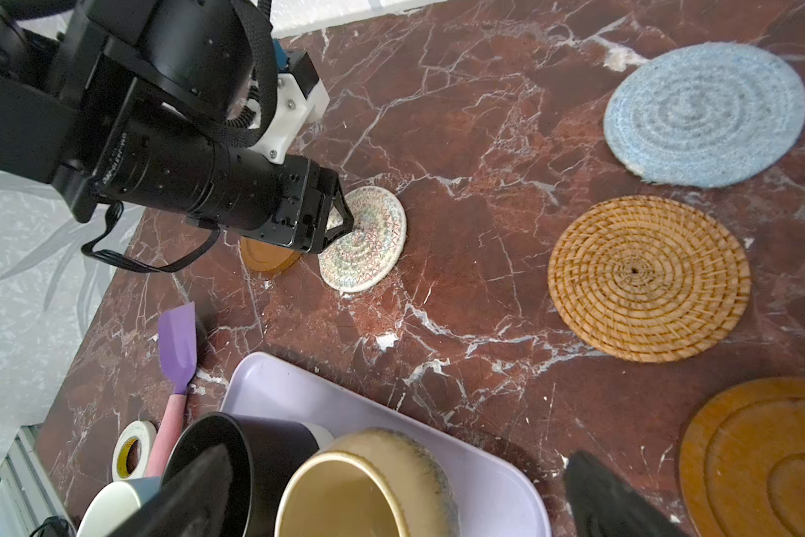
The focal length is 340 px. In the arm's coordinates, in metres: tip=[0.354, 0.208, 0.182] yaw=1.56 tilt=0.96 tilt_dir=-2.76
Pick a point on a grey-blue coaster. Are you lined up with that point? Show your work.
Grey-blue coaster: at (703, 114)
Where the gripper would land if it went straight down: (507, 438)
Offset right in the picture: about 0.159 m
Offset up in the picture: about 0.192 m
Picture right, in the arm's axes = (cos(yaw), sin(yaw)) = (cos(1.56), sin(1.56)) = (0.011, 1.000)
Picture up, in the arm's axes = (-sin(yaw), cos(yaw)) = (-1.000, 0.011)
Move = offset right * picture right + offset up * picture up = 0.159 * (0.011, 1.000) + 0.192 * (-1.000, 0.011) = (-0.190, 0.161) m
Target = tip + move = (0.354, 0.208) + (-0.190, 0.161) = (0.164, 0.369) m
Distance to move = sqrt((-0.190)^2 + 0.161^2) = 0.249 m
Lined up (within 0.02 m)? 0.249 >= 0.02, so no
